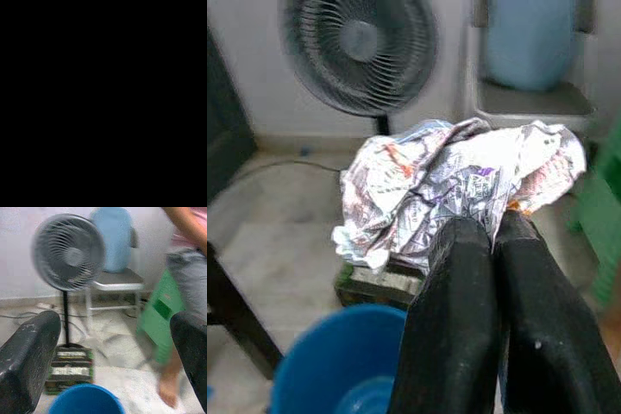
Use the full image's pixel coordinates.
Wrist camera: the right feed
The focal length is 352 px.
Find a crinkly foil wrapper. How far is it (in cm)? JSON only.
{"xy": [451, 186], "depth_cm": 11.0}
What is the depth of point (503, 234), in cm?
8.3
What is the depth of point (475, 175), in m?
0.11
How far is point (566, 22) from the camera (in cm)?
108.8
